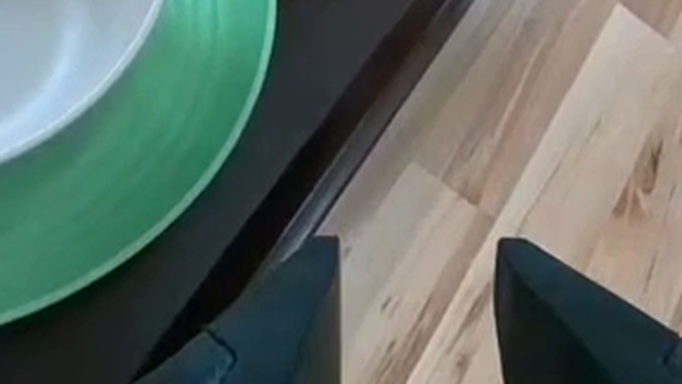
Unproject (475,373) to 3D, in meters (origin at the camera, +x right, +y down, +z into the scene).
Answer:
(0.052, 0.070, 0.299)

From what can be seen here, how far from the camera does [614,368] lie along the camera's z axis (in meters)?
0.068

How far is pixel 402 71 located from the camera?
1.035ft

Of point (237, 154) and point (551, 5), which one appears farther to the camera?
point (551, 5)

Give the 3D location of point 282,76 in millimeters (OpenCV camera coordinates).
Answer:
(-24, -47, 311)

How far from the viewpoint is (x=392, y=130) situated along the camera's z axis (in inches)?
12.72

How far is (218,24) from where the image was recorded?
286mm

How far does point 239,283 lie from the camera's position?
11.04 inches

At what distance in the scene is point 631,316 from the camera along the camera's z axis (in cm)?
7.8

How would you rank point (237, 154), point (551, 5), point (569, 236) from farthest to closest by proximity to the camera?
point (551, 5), point (569, 236), point (237, 154)

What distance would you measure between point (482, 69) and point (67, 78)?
17.9 centimetres

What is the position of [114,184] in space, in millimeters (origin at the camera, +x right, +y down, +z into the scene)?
(-75, -3, 257)

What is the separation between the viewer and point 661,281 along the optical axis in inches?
13.23

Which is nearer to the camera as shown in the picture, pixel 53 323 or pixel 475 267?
pixel 53 323

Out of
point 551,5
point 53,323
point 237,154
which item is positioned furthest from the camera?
point 551,5

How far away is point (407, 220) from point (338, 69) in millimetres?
69

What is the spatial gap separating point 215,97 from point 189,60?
24 mm

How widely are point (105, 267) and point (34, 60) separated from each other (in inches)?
3.60

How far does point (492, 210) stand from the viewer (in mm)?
324

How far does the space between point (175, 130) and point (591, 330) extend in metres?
0.212

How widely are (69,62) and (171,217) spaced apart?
0.259 ft

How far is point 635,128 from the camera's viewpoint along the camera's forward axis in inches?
14.14

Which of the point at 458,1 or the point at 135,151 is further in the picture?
the point at 458,1
